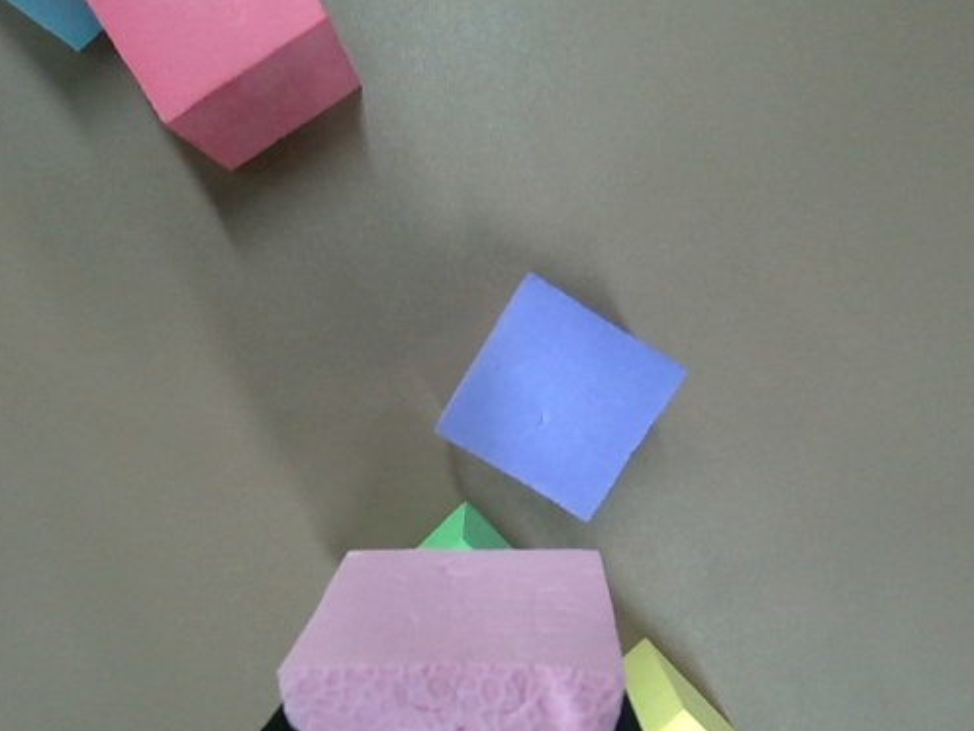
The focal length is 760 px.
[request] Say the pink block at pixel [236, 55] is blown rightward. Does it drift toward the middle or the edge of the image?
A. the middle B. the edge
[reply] A. the middle
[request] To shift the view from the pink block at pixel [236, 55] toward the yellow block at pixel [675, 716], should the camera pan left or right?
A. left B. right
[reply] B. right
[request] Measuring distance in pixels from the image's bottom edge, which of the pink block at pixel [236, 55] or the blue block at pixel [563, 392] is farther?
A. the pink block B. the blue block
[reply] A. the pink block
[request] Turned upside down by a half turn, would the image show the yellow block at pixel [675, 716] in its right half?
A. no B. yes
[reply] A. no
